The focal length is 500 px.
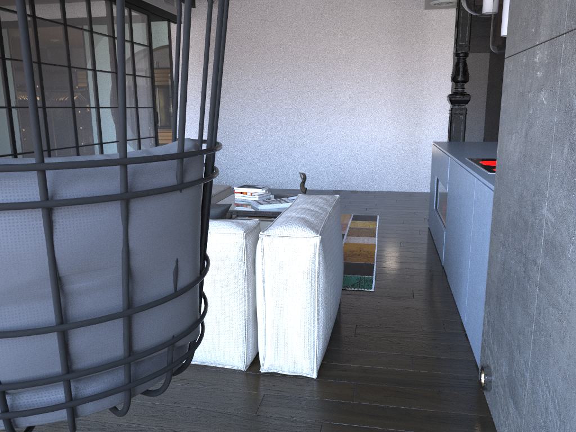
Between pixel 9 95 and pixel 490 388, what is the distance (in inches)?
157

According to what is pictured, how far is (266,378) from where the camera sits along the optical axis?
220 centimetres

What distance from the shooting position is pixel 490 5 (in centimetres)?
318

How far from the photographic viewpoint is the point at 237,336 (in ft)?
7.33

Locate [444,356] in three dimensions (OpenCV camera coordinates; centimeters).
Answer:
(75, 66, 238)

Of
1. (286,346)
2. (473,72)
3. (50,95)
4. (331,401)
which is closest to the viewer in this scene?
(331,401)

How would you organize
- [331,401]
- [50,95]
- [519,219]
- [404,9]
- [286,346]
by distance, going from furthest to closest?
[404,9] > [50,95] > [286,346] > [331,401] > [519,219]

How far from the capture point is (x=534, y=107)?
150cm

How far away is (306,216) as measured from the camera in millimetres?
2385

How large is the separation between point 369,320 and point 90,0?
4.31 m

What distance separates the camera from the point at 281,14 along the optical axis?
6.89m

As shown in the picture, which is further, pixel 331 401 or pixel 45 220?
pixel 331 401

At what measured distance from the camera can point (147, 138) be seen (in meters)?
6.31

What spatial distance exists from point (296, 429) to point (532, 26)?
1583mm

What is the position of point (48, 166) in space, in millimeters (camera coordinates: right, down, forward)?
(-351, -78, 729)

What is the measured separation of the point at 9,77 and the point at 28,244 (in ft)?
12.7

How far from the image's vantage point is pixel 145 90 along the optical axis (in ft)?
20.4

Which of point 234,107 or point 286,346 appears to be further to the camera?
point 234,107

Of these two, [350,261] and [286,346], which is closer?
[286,346]

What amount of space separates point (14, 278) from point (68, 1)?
4.73 m

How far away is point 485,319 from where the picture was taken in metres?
2.08

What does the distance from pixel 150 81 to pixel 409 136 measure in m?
3.53

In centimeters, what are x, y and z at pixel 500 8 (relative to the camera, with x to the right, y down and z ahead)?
(115, -114, 271)
